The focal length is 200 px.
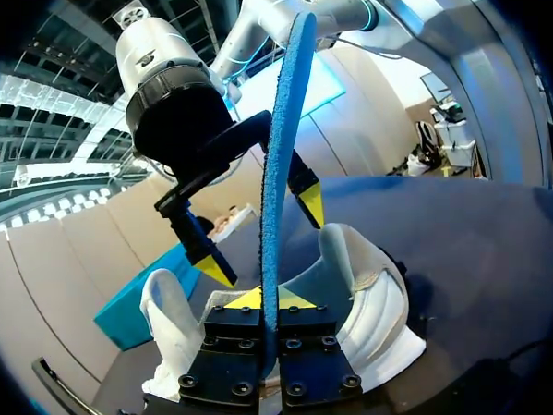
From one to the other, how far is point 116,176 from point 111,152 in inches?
34.60

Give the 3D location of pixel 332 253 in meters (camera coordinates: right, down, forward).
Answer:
(0.034, 0.027, 0.111)

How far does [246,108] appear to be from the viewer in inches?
69.91

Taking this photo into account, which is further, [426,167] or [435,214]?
[426,167]

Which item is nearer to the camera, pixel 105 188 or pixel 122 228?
pixel 122 228

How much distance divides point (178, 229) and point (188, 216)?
0.58 inches

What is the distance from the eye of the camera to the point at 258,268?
0.426m

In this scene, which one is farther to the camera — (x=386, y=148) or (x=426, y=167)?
(x=386, y=148)

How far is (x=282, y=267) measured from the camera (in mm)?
371

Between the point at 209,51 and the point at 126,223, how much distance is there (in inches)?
196.37

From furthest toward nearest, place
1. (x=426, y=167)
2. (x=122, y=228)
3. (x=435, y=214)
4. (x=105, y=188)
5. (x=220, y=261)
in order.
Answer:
(x=105, y=188) > (x=122, y=228) > (x=426, y=167) > (x=435, y=214) > (x=220, y=261)

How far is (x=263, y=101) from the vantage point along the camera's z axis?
1.733m

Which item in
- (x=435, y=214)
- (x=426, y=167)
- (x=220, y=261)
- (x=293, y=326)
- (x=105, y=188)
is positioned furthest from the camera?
(x=105, y=188)

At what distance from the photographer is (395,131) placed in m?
2.172

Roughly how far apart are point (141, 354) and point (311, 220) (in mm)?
521

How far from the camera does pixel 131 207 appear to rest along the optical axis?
2.082 m

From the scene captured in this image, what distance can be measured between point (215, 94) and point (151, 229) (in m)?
2.701

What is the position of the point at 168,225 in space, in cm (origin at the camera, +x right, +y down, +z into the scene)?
(-150.6, 23.8, 242.5)

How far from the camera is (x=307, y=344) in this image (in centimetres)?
6.3

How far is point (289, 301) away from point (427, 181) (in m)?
0.361

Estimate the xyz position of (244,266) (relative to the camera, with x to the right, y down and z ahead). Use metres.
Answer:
(-0.084, 0.154, 0.489)

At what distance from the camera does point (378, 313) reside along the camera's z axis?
3.26 inches

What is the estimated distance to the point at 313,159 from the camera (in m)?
2.094
